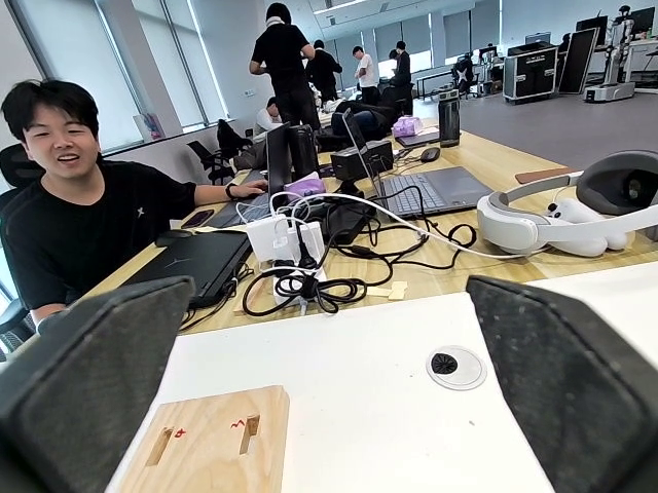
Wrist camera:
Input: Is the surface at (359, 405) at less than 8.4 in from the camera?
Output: nope
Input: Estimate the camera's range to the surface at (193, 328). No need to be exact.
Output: 20 in
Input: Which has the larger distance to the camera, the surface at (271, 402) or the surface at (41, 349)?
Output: the surface at (271, 402)
